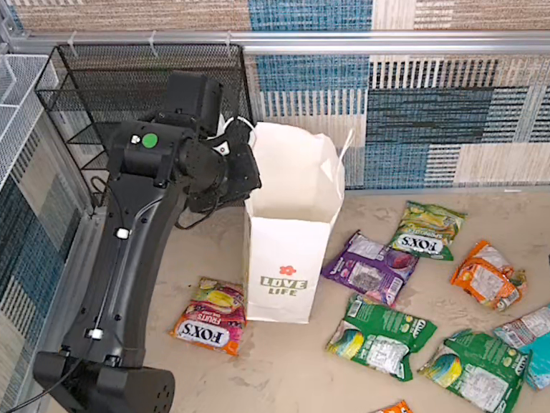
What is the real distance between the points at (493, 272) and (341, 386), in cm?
36.2
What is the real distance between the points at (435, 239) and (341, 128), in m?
0.307
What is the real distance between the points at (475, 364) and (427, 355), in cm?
8.6
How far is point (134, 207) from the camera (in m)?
0.516
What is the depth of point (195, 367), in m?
0.967
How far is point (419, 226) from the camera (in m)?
1.138
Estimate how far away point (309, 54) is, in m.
1.022
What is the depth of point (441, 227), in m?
1.135
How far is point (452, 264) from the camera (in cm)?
110.4
